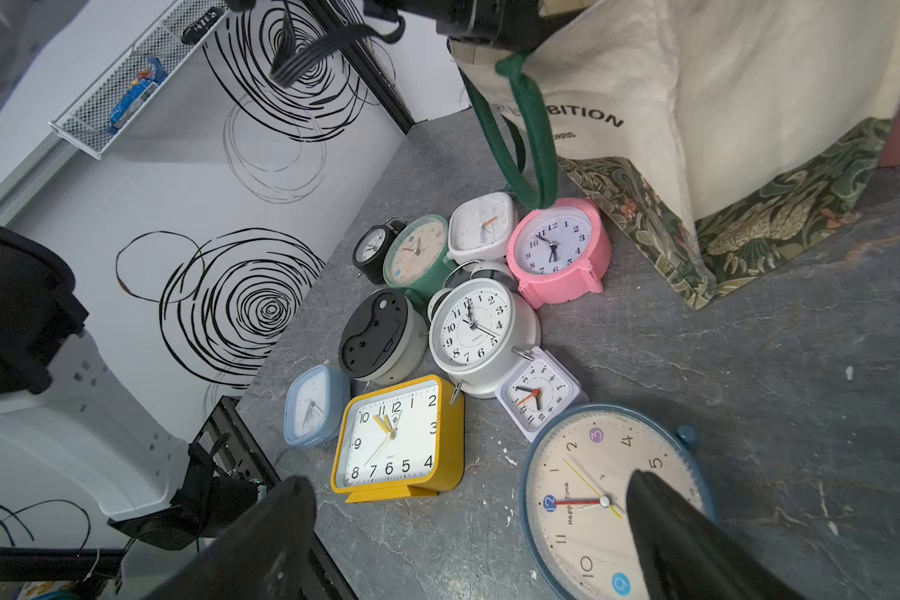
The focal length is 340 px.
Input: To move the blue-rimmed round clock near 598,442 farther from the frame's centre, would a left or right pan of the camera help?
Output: Left.
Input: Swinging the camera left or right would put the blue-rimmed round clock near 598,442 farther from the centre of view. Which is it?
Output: Left.
